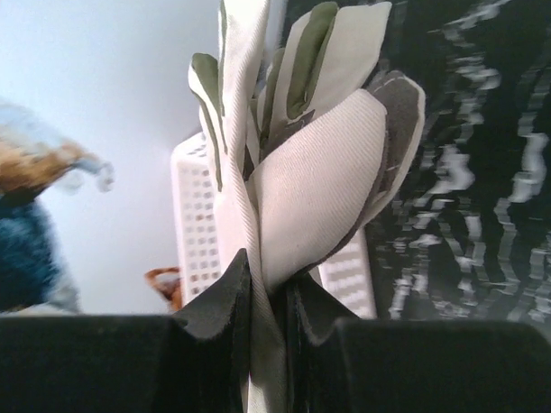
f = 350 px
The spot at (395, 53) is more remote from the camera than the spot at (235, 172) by 21.6 cm.
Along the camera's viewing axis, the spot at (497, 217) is 27.8 cm out.
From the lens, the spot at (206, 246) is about 44.6 cm away.
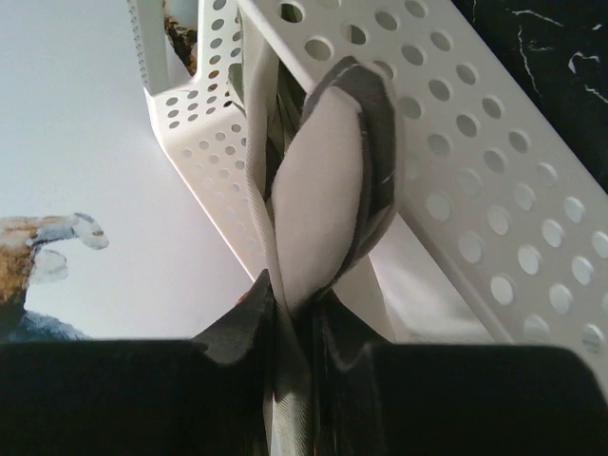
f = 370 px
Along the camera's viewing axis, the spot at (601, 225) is 12.8 cm out.
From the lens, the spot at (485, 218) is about 11.0 cm away.
